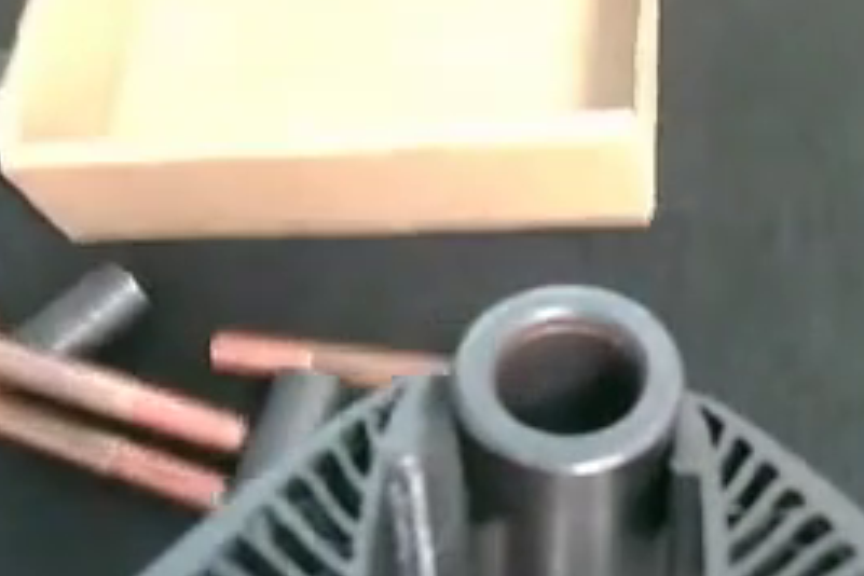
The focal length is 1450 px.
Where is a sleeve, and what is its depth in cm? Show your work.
Location: (561, 516)
Opposite edges: (470, 487), (664, 487)
Size in pixels = 664 − 470 = 194 px
Real size ≈ 1.7 cm
Depth = focal length × real size / size in pixels = 1450 × 1.7 / 194 = 12.7 cm
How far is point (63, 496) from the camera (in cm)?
33.9
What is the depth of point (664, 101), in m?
0.38
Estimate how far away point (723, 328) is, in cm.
34.4
